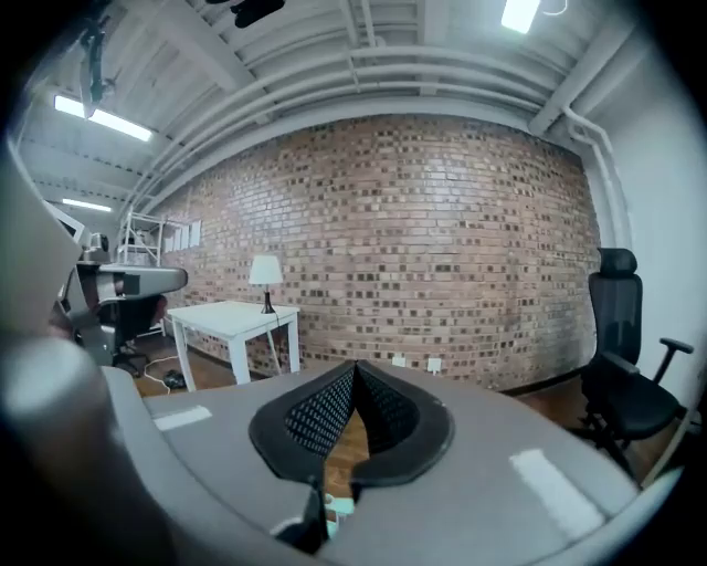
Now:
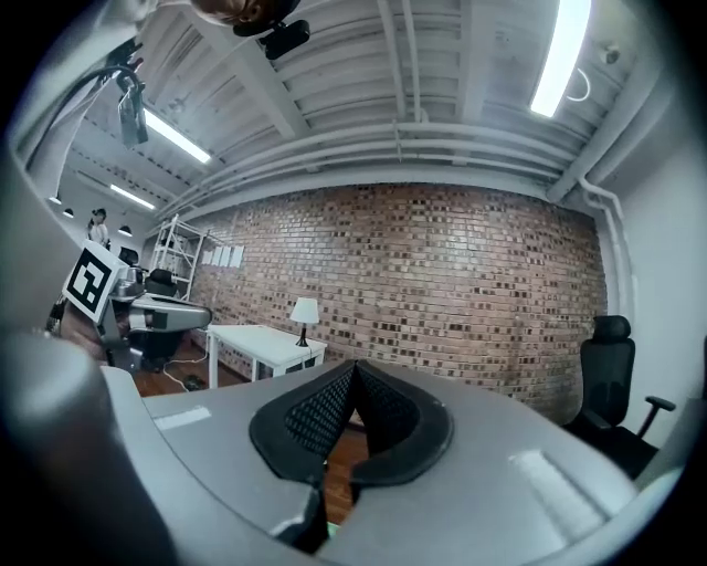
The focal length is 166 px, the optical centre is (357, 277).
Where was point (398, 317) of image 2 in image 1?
[375, 264]
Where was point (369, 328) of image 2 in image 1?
[343, 282]
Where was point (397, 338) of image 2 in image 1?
[376, 289]
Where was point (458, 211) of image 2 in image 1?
[432, 140]
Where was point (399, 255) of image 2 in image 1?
[368, 193]
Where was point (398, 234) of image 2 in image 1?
[364, 170]
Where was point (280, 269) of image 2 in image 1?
[238, 234]
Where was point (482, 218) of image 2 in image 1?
[459, 146]
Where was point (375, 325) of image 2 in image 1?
[349, 277]
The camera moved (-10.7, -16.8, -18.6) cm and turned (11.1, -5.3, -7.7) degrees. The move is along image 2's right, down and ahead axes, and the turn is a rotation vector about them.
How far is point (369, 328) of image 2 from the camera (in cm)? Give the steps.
In image 1: (343, 282)
Lens distortion: small
Without the rotation = (343, 282) rotated by (-11.1, 5.3, 7.7) degrees = (355, 314)
Parallax in x = 355 − 369 = -14 px
Pixels from centre = 355 − 357 = -2 px
Depth = (focal length × move right − pixels from centre × move ahead) / parallax = (166 × (-10.7) − (-2) × (-18.6)) / (-14) = (-1776.2 − 37.2) / (-14) = -1813.4 / (-14) = 129.5 cm
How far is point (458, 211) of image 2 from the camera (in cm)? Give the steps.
In image 1: (432, 140)
Lens distortion: too large to triangulate
Depth by eye ≈ 132.0 cm
